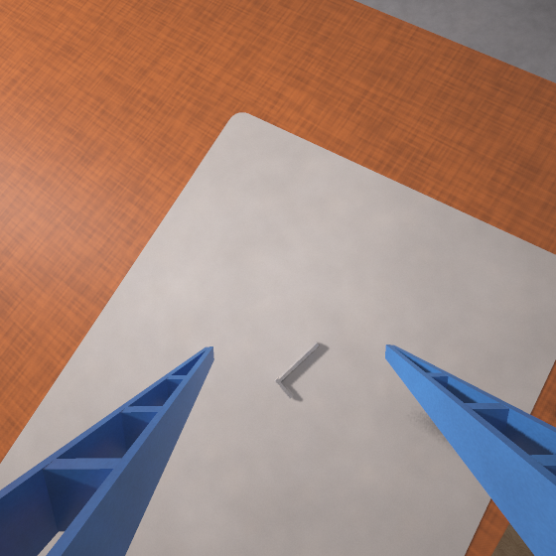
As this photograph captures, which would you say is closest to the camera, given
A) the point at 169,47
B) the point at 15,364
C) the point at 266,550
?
the point at 266,550

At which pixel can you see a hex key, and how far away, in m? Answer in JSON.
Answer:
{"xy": [293, 367], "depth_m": 0.169}

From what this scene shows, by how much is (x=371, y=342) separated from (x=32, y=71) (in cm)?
44.7

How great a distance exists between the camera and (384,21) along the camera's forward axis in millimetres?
212

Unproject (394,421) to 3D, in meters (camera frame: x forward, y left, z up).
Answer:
(0.160, -0.085, -0.104)

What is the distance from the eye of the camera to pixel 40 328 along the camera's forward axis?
198mm

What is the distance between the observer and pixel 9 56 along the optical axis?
25.1 centimetres

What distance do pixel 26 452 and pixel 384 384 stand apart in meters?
0.294

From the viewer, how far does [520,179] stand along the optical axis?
178mm

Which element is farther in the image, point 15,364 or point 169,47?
point 169,47

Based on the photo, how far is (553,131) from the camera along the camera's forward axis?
0.596 feet

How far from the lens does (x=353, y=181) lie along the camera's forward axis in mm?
191

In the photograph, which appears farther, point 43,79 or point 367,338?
point 43,79

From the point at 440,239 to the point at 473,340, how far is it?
79mm

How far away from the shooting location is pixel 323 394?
16.8 centimetres

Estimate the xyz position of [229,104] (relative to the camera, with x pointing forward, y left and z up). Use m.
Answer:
(0.215, 0.047, 0.168)

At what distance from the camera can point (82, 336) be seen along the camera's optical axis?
0.193m

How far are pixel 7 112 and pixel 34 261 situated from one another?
0.582 feet
